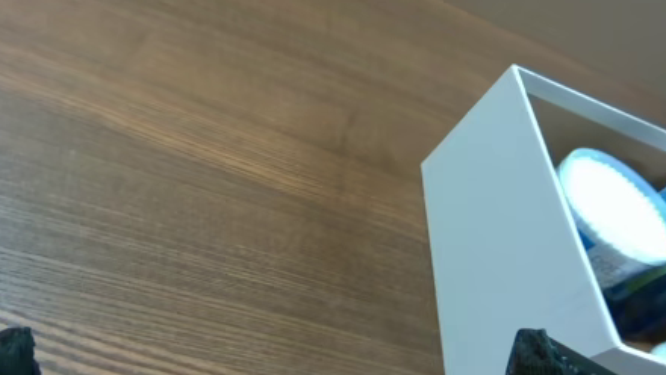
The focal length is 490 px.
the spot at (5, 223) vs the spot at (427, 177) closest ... spot at (5, 223)
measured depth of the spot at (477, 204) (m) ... 0.310
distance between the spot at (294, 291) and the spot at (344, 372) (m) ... 0.049
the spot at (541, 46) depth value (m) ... 0.654
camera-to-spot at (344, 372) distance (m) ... 0.256
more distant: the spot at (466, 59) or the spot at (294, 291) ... spot at (466, 59)
